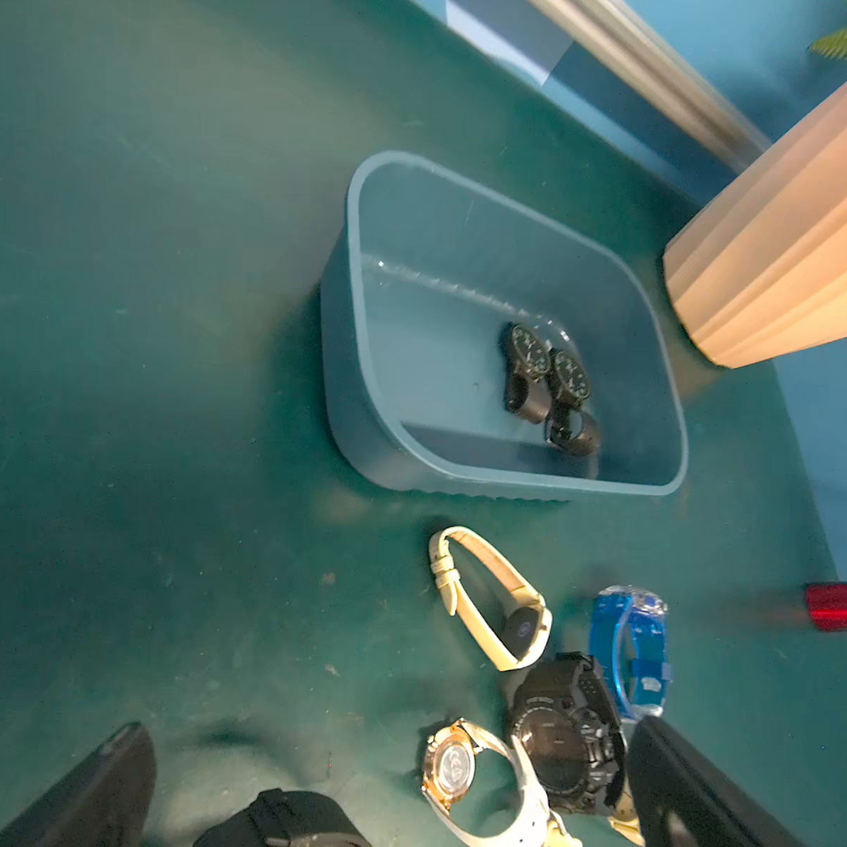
Q1. A puck slides from the chunky black watch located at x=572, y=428 horizontally toward the right border of the image. Will it go over the image's central vertical line?
A1. no

Q2. If a perception system reported the chunky black watch's side relative to the gripper in the camera view with left and right swapped by a bug, which side would it report, left or right?
A2. left

